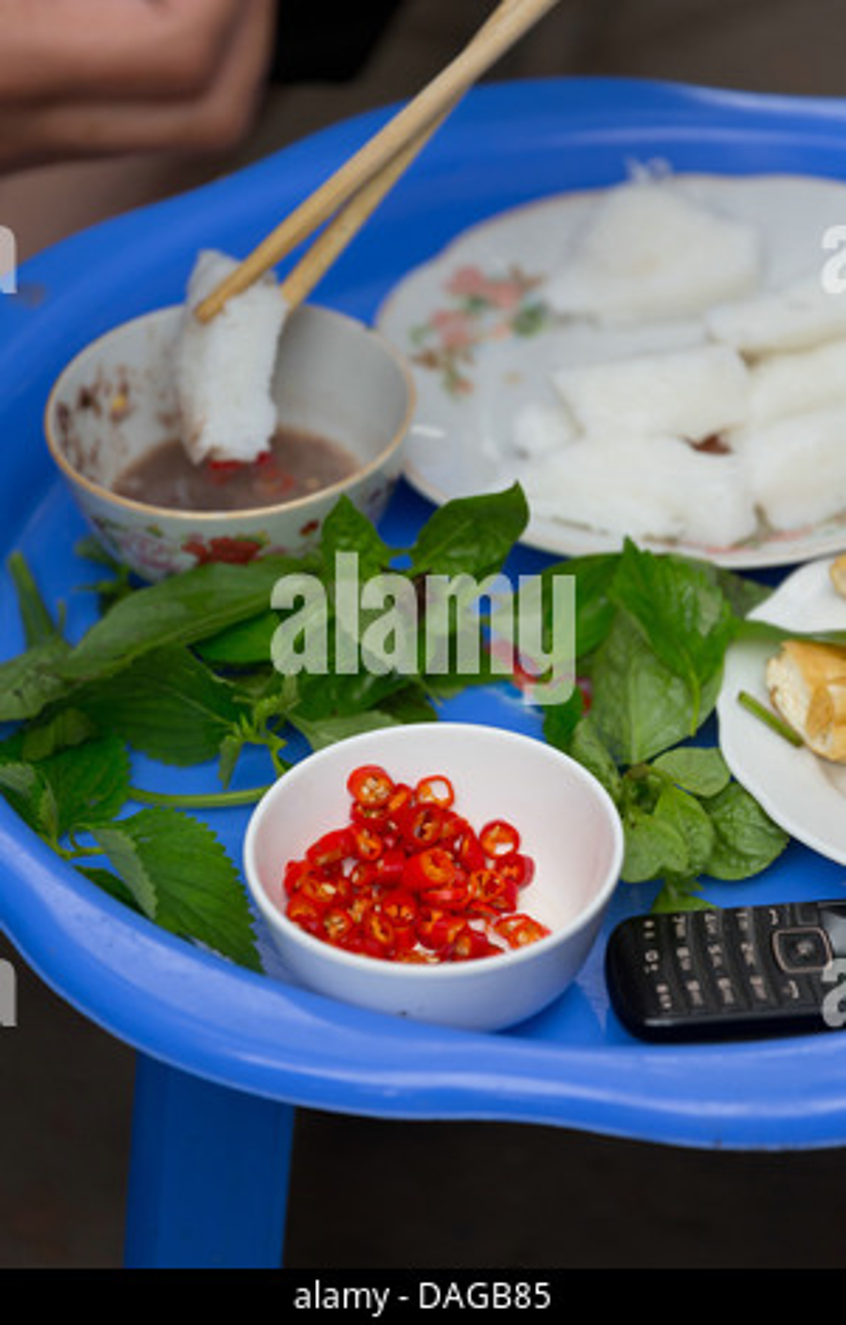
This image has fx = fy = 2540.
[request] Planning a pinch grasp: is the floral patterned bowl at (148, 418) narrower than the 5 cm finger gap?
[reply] nope
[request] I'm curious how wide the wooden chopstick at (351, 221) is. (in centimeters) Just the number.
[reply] 0.8
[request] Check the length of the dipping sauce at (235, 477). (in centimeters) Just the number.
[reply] 7.8
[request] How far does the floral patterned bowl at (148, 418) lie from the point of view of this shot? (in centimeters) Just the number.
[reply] 82.9
